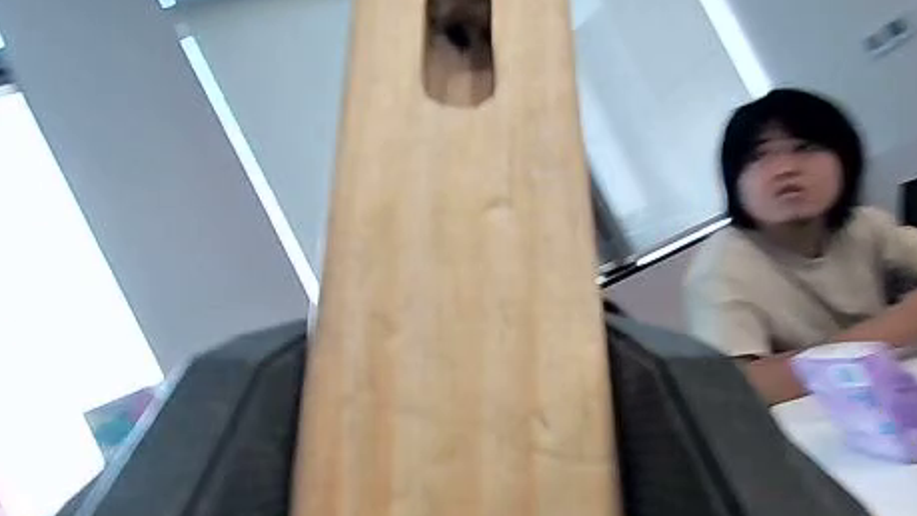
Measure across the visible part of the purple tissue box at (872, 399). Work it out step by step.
Real size: about 9.1 cm
Edges: (837, 425), (908, 373)
Size in the image = sqrt((908 - 837)^2 + (425 - 373)^2) = 88 px
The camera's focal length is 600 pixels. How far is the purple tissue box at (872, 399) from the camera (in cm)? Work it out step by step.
Distance from the camera = focal length * real size / size in the image = 600 * 9.1 / 88 = 62.0 cm
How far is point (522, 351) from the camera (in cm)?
7.2
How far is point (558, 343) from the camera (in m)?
0.072
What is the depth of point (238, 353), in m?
0.071
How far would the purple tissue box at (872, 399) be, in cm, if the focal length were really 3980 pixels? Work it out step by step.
Distance from the camera = focal length * real size / size in the image = 3980 * 9.1 / 88 = 411.6 cm
